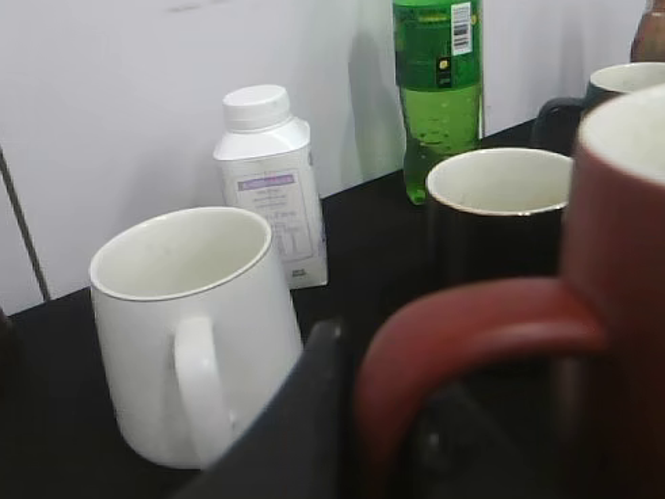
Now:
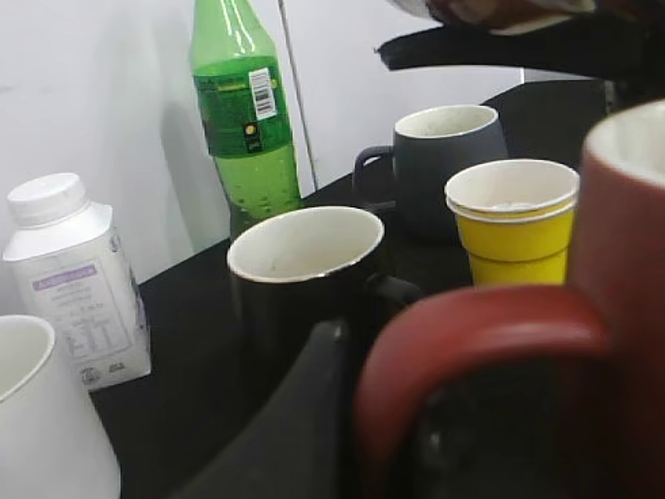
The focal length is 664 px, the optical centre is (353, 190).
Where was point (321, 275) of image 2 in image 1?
[522, 214]
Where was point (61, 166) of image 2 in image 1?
[261, 79]
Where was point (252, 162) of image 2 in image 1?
[440, 97]
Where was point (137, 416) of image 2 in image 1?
[316, 321]
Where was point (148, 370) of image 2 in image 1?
[324, 281]
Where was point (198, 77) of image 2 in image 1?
[399, 6]
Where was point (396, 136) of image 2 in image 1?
[590, 87]
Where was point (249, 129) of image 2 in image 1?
[443, 63]
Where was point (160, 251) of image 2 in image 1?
[333, 174]
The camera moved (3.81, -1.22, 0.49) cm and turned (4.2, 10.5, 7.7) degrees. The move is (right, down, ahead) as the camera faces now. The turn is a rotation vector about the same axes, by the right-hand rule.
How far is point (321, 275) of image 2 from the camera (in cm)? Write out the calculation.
Same point in image 1: (522, 214)
Lens distortion: small
Without the rotation = (522, 214) rotated by (-4.2, -10.5, -7.7) degrees = (402, 247)
Parallax in x = 402 − 321 = 81 px
Pixels from centre = 402 − 353 = 49 px
Depth = (focal length × move right − pixels from centre × move ahead) ÷ parallax = (664 × 3.81 − 49 × 0.49) ÷ 81 = (2529.84 − 24.01) ÷ 81 = 2505.83 ÷ 81 = 30.9 cm
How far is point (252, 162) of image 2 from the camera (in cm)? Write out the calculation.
Same point in image 1: (440, 97)
Lens distortion: small
Without the rotation = (440, 97) rotated by (-4.2, -10.5, -7.7) degrees = (308, 144)
Parallax in x = 308 − 252 = 56 px
Pixels from centre = 308 − 353 = -45 px
Depth = (focal length × move right − pixels from centre × move ahead) ÷ parallax = (664 × 3.81 − (-45) × 0.49) ÷ 56 = (2529.84 − (-22.05)) ÷ 56 = 2551.89 ÷ 56 = 45.6 cm
